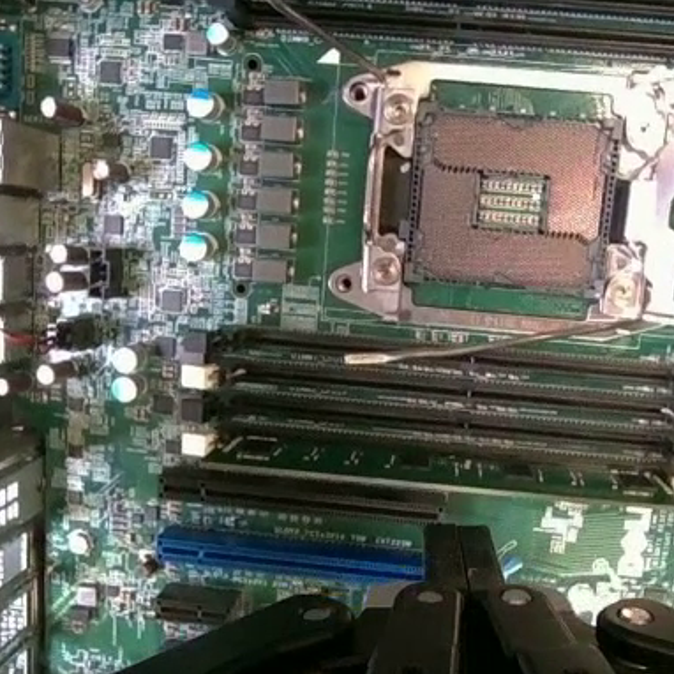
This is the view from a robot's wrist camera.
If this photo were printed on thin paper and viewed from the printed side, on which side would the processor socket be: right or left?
right
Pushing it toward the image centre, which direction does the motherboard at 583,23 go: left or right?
left
